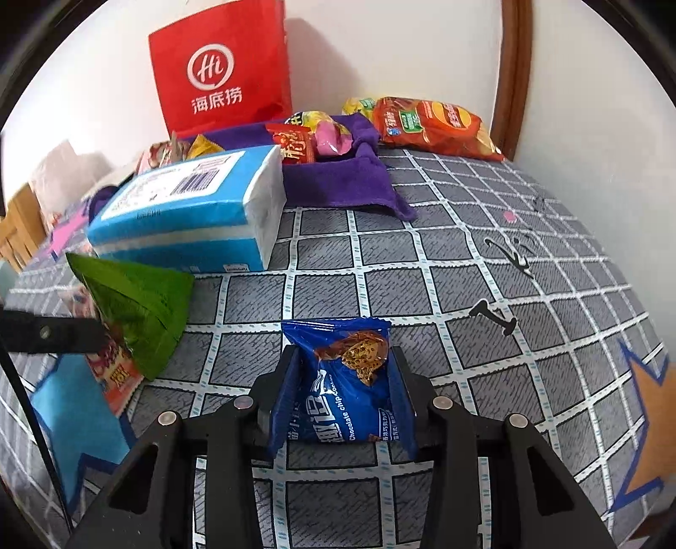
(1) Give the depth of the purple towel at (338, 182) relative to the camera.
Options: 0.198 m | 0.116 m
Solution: 0.198 m
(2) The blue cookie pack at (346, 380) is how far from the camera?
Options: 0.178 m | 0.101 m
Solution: 0.101 m
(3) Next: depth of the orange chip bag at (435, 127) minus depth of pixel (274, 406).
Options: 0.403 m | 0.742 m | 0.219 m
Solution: 0.219 m
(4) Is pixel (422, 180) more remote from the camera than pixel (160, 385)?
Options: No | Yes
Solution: Yes
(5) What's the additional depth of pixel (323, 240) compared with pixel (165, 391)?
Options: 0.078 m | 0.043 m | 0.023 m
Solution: 0.078 m
